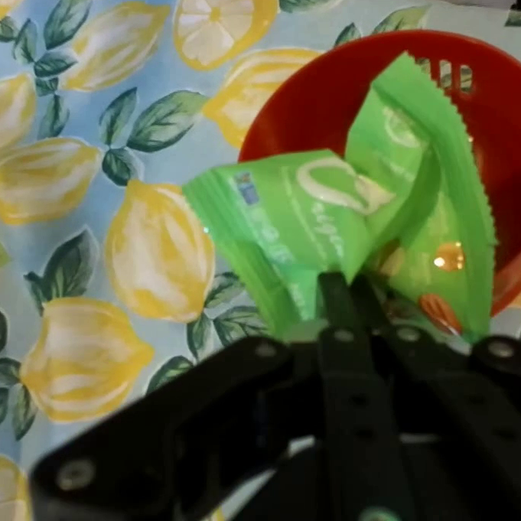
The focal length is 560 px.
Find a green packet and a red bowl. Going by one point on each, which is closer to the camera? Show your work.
Green packet: pixel (309, 213), depth: about 16.4 cm
Red bowl: pixel (506, 106), depth: about 22.4 cm
Compare the depths: 16.4 < 22.4
Closer to the camera: green packet
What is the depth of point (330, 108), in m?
0.26
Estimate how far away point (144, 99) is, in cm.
36.3
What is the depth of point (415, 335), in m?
0.13
